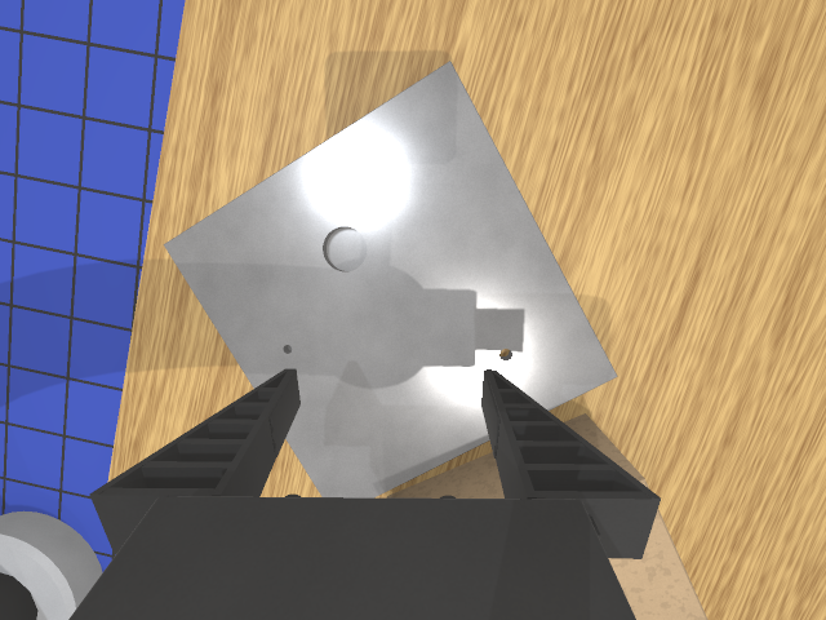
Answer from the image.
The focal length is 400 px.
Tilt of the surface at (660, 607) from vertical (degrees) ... 90
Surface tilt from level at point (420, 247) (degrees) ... 0
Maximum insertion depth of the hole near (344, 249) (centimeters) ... 0.7
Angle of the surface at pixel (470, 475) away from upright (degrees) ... 0
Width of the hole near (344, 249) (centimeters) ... 2.2
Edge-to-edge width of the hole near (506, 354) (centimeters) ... 0.6
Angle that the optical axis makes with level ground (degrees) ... 81
